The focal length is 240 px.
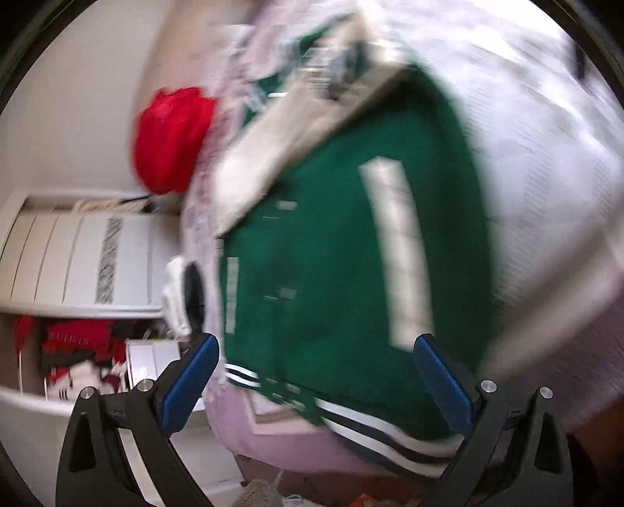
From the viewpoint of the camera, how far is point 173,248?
1.742 metres

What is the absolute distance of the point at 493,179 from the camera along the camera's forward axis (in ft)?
0.445

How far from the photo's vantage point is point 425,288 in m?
0.170

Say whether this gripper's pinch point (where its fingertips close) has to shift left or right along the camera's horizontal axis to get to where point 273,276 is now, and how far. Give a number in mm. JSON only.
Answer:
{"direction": "left", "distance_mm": 57}

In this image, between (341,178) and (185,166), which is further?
(185,166)

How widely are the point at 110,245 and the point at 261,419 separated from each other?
5.806 ft

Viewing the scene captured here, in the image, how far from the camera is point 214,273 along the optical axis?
645mm

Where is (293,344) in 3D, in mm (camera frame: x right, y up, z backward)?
(-27, -106, -293)

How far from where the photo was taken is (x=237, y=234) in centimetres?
44.5

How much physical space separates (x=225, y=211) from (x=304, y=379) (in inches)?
13.95

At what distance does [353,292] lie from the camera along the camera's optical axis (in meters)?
0.223

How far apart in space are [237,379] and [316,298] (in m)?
0.295

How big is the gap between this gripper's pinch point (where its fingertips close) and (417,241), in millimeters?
106

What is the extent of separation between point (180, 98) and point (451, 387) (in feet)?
4.335

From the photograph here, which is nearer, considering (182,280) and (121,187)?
(182,280)

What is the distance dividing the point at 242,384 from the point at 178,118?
1083 millimetres

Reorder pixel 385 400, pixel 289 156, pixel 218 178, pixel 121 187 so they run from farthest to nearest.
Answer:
1. pixel 121 187
2. pixel 218 178
3. pixel 289 156
4. pixel 385 400

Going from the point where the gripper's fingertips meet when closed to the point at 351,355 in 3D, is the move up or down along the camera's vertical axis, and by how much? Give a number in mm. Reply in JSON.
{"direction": "down", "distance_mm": 57}

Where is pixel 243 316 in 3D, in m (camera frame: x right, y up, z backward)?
(-0.125, -0.096, -0.406)

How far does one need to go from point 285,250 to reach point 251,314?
0.141 metres

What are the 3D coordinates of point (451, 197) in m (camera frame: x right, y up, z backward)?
(0.104, 0.049, -0.153)

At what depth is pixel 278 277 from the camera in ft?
1.070

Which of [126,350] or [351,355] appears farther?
[126,350]

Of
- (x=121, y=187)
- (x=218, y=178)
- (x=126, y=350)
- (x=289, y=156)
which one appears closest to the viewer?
(x=289, y=156)

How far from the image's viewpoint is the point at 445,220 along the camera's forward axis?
15.8 cm

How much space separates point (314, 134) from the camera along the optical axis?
0.847 ft

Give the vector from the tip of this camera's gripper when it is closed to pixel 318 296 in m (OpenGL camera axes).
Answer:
(0.005, -0.003, -0.130)
